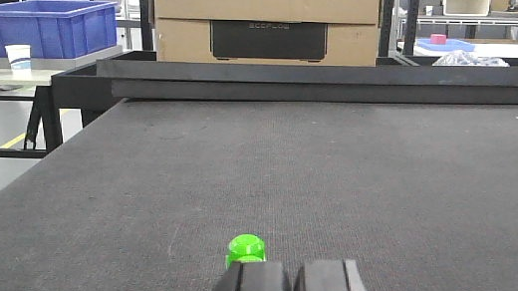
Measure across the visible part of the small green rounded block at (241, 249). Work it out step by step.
True size ≈ 2.9 cm
Endpoints: (227, 252), (264, 245)
Apparent size = √((264 - 227)² + (252 - 245)²) = 38 px
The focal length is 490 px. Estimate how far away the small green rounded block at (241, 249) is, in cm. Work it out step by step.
Distance = focal length × true size / apparent size = 490 × 2.9 / 38 = 37.4 cm
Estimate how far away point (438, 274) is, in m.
0.419
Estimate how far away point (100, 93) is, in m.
1.359
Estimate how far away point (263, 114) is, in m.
0.929
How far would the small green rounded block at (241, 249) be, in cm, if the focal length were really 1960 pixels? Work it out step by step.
Distance = focal length × true size / apparent size = 1960 × 2.9 / 38 = 149.6 cm
